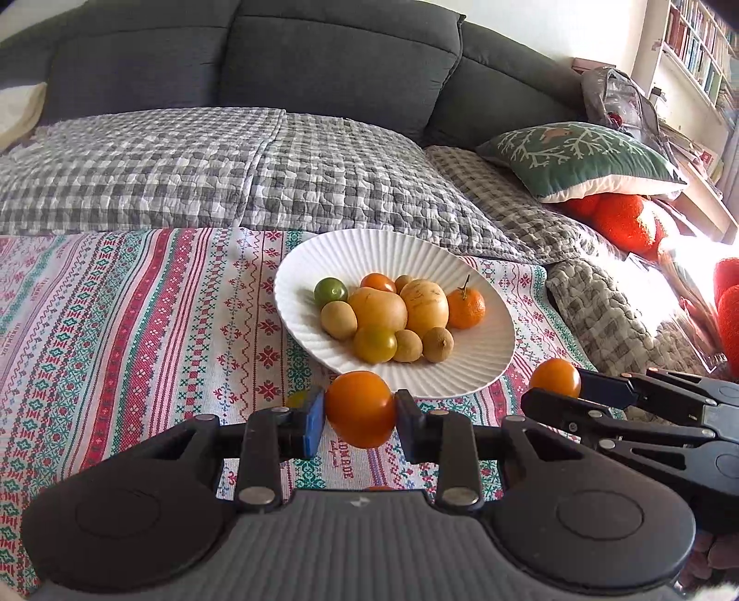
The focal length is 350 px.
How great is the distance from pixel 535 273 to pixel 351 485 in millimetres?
345

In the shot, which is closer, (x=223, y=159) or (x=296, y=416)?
(x=296, y=416)

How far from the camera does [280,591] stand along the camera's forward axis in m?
0.04

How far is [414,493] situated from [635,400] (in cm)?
17.4

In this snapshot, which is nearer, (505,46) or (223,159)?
(223,159)

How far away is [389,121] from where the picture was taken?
29.73 inches

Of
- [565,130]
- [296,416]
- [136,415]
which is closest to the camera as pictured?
[296,416]

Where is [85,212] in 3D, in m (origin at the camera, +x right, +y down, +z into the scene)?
(-0.332, -0.126, 0.306)

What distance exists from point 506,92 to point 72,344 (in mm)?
1051

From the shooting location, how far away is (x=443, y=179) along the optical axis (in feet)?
1.74

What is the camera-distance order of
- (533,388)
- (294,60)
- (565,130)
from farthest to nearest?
1. (294,60)
2. (565,130)
3. (533,388)

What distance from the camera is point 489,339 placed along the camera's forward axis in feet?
0.93

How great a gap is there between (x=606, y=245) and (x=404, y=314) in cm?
47.8

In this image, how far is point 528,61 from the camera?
0.70 m

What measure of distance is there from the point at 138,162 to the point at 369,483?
446 mm

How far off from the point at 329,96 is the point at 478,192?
431mm

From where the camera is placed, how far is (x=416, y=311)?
0.27 m

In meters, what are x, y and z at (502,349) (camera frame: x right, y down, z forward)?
(0.119, 0.027, 0.267)

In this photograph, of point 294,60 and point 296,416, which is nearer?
point 296,416

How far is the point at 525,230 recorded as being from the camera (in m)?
0.47

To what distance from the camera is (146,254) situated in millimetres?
310

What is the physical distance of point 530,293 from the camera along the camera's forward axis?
0.41m

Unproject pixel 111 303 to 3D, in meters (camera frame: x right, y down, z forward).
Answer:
(-0.223, -0.012, 0.252)
